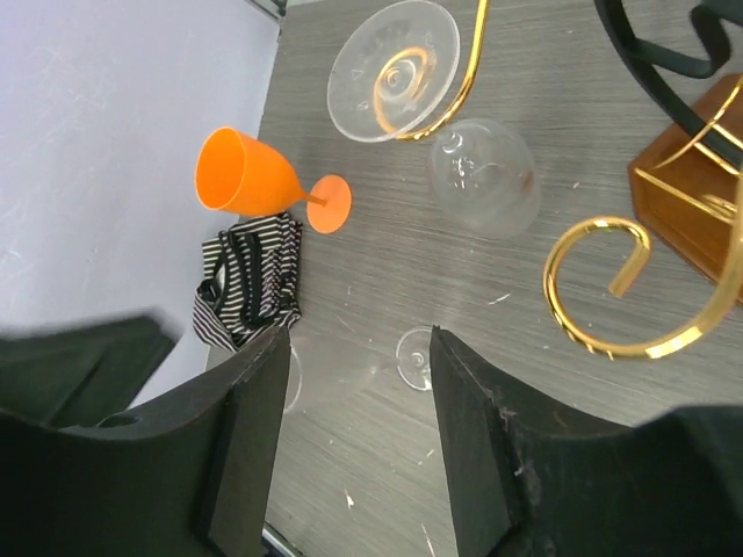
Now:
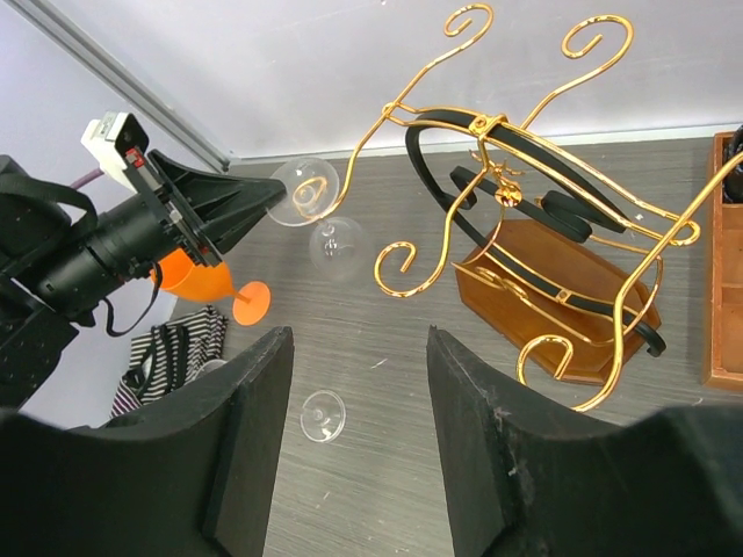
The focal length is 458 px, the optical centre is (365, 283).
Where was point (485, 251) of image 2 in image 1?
[697, 141]
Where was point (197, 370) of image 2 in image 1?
[274, 288]
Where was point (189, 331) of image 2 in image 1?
[260, 238]
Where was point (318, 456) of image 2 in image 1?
[420, 406]
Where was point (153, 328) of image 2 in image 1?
[221, 235]
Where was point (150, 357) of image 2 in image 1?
[223, 267]
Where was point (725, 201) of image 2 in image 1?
out of view
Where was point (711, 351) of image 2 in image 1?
out of view
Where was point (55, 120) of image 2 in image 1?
out of view
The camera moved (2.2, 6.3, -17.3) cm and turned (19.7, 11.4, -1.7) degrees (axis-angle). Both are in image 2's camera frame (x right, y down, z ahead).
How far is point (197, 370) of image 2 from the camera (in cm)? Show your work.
Same point in image 1: (274, 288)
Lens distortion: small
With the camera's turn undone = (274, 288) rotated by (-19.7, -11.4, 1.7) degrees = (160, 454)
Disparity in y = 454 - 370 = 84 px
Pixels from centre = 454 - 283 = 171 px
Depth = (focal length · move down - pixels from centre · move ahead) / disparity = (458 · 6.3 - 171 · (-17.3)) / 84 = (2885.4 - (-2958.3)) / 84 = 5843.7 / 84 = 69.6 cm
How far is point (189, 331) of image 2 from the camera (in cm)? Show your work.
Same point in image 1: (260, 238)
Lens distortion: small
With the camera's turn undone = (260, 238) rotated by (-19.7, -11.4, 1.7) degrees = (152, 396)
Disparity in y = 396 - 331 = 65 px
Pixels from centre = 396 - 283 = 113 px
Depth = (focal length · move down - pixels from centre · move ahead) / disparity = (458 · 6.3 - 113 · (-17.3)) / 65 = (2885.4 - (-1954.9)) / 65 = 4840.3 / 65 = 74.5 cm
